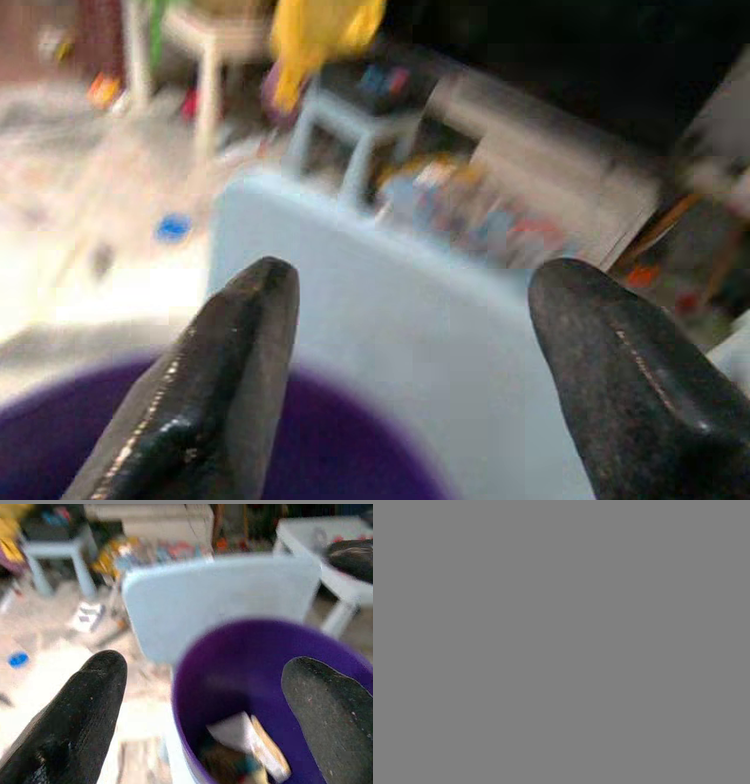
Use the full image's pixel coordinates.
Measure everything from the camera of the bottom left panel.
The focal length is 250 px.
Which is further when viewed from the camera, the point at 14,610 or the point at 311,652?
the point at 14,610

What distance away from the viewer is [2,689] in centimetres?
92.7

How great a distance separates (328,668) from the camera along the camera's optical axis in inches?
3.29

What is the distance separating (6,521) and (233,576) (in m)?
1.107

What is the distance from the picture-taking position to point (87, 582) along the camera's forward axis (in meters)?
1.260

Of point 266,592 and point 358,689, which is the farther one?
point 266,592

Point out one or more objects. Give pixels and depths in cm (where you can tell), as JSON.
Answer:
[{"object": "paper", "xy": [231, 732], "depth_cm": 48.0}, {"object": "bin", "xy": [235, 663]}]

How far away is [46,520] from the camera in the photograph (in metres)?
1.191

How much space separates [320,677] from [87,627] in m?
1.204

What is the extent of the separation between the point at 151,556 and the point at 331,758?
1302mm

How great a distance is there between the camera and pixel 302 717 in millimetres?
88

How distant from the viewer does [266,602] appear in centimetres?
45.9

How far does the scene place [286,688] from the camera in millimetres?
100

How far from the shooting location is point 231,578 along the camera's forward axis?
41.2 cm

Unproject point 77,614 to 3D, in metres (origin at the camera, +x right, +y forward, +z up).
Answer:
(-0.543, 1.225, 0.144)

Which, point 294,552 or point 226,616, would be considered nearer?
point 226,616

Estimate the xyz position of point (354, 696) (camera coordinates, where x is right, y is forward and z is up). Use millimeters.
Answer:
(47, 69, -15)

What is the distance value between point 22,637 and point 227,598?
106.1 centimetres
